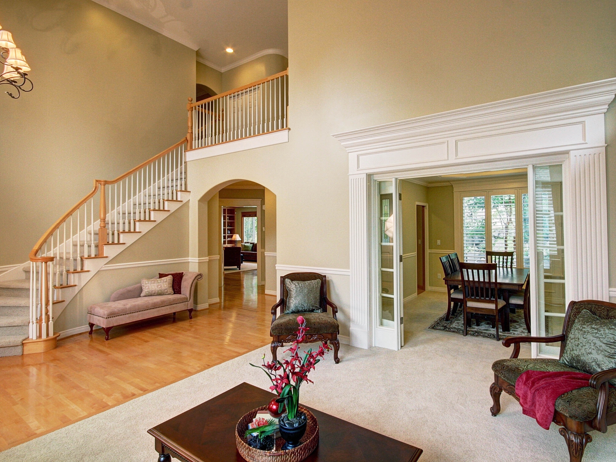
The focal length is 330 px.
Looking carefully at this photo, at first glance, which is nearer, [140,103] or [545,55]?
[545,55]

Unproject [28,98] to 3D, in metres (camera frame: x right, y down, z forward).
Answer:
(-4.38, -2.08, 5.29)

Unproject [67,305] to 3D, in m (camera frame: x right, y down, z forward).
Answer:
(-3.51, 1.08, 4.89)

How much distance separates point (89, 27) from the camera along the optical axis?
6102 millimetres

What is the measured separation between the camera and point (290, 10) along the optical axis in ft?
16.2

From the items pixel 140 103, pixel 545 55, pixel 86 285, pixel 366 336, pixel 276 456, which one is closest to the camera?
pixel 276 456

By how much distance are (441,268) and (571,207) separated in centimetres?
498

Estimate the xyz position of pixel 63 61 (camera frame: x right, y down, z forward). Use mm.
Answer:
(-4168, -2886, 5735)

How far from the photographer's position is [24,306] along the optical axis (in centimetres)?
454

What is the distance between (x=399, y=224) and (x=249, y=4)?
5344mm

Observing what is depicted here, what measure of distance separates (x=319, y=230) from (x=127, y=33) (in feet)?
19.1

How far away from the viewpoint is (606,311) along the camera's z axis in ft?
8.06

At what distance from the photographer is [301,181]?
4.85 metres

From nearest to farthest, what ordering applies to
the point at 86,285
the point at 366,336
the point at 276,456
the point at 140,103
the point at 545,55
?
the point at 276,456 → the point at 545,55 → the point at 366,336 → the point at 86,285 → the point at 140,103

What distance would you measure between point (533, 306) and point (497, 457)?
171 cm

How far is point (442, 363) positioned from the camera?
3.72 meters

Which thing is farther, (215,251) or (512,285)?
(215,251)

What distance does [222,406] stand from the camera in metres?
2.12

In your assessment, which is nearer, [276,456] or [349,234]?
[276,456]

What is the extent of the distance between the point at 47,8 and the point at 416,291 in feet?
28.0

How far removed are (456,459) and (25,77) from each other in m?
4.92

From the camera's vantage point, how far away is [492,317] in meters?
5.42

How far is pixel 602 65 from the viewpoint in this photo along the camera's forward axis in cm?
294
